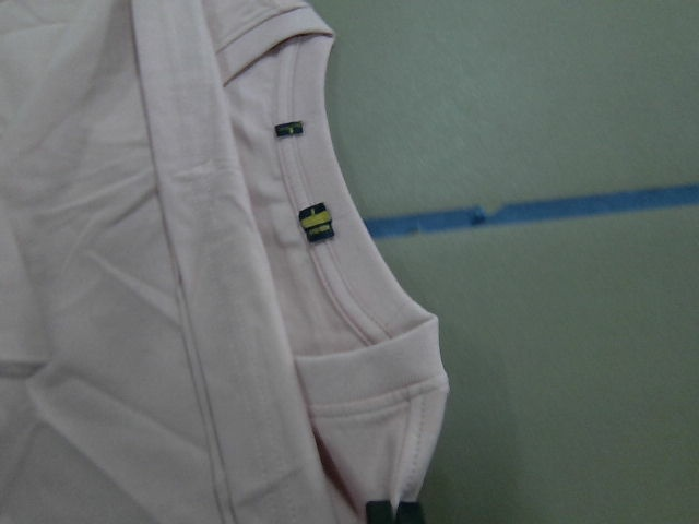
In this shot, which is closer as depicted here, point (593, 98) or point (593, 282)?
point (593, 282)

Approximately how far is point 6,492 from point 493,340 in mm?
186

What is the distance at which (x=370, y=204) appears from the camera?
0.718ft

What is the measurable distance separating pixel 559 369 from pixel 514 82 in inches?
5.41

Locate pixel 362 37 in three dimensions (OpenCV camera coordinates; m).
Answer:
(0.006, -0.112, 0.254)

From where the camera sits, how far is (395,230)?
21.3 centimetres

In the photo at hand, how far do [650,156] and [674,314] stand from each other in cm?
7.4

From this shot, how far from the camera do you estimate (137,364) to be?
18.8 cm

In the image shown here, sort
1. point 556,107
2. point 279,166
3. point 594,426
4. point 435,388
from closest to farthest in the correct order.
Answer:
point 435,388, point 594,426, point 279,166, point 556,107

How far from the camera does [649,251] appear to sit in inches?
8.38

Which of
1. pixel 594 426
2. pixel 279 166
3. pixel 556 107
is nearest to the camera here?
pixel 594 426

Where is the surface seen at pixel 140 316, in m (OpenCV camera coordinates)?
(-0.080, 0.021, 0.193)

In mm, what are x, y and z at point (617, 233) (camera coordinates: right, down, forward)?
(114, -12, 216)

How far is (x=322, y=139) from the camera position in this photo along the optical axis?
21.7cm

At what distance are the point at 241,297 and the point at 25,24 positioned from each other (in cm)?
18.0

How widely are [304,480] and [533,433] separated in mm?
85

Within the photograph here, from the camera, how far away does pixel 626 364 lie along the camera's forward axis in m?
0.20

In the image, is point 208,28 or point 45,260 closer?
point 45,260

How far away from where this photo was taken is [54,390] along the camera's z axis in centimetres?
18.6

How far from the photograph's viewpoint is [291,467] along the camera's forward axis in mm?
167

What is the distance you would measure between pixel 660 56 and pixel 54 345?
0.999 feet

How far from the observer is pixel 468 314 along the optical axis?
200 millimetres

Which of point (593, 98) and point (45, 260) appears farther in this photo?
point (593, 98)
